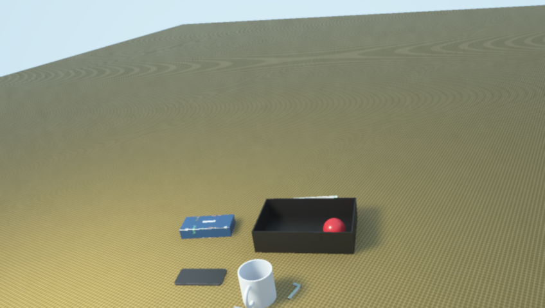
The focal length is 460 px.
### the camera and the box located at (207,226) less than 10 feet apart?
Yep.

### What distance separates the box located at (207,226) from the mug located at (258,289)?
1.3 feet.

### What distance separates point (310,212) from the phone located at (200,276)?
1.4 feet.

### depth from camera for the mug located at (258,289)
3.8 feet.

